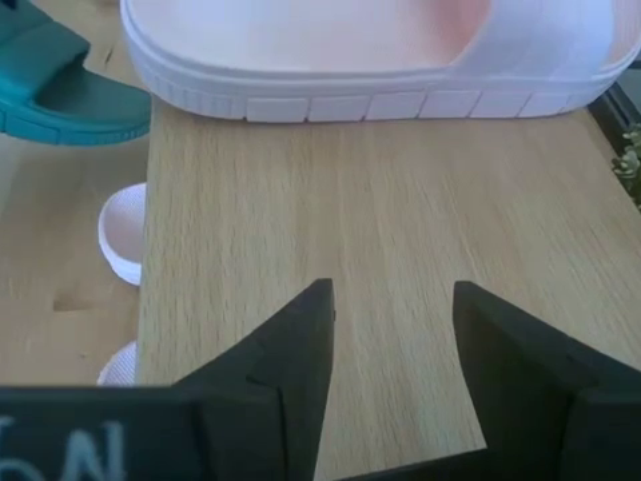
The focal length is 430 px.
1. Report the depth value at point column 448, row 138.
7.5 inches
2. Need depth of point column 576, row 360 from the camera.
2.6 inches
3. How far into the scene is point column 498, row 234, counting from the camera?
6.4 inches
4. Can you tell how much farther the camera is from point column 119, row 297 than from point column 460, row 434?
6.5 inches
